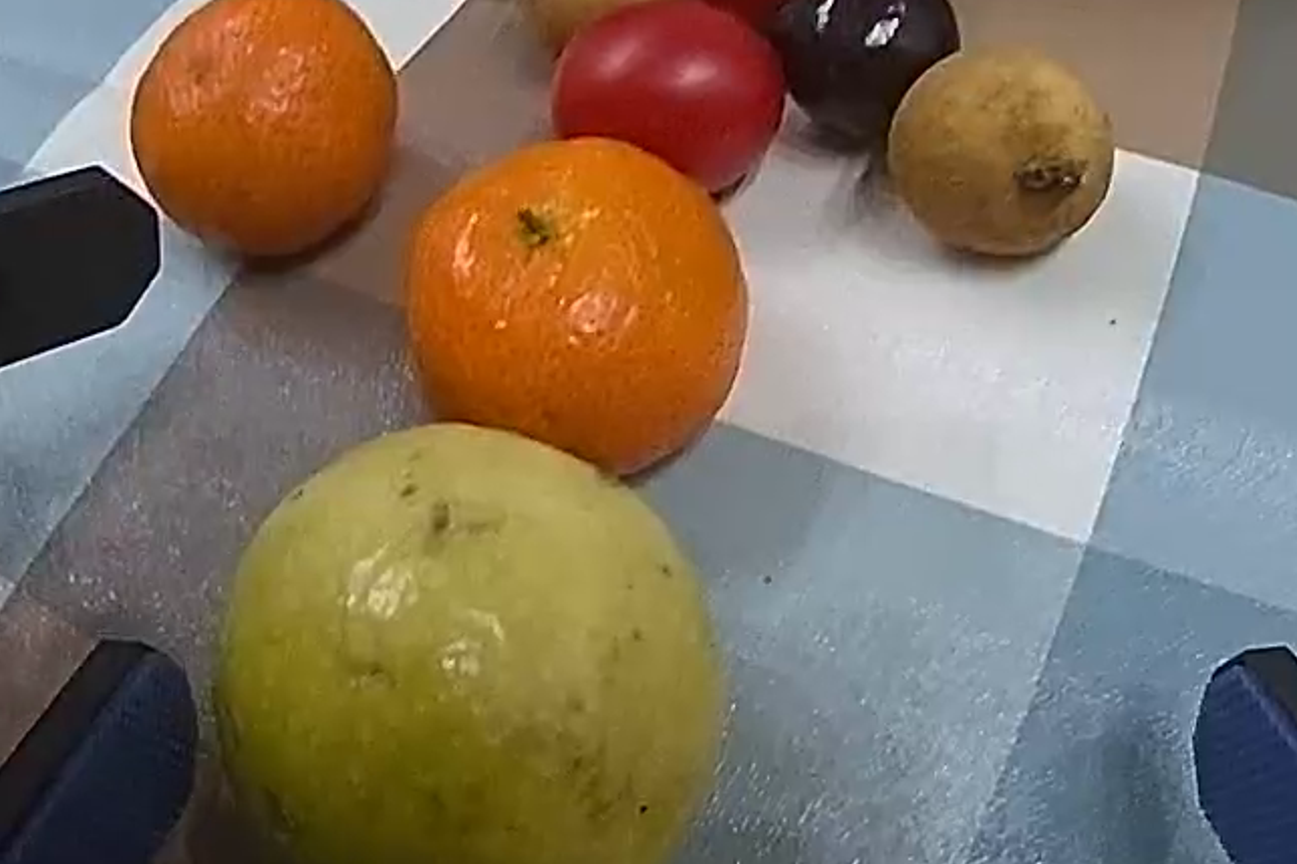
Hit the dark fruit located at column 852, row 39 sideways toward the nearest side edge of the frame. Which way is that, right or left?
Answer:
Right
To move the kiwi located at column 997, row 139 farther from the middle of the picture, which way would it have to go, left or right?
Answer:
Right
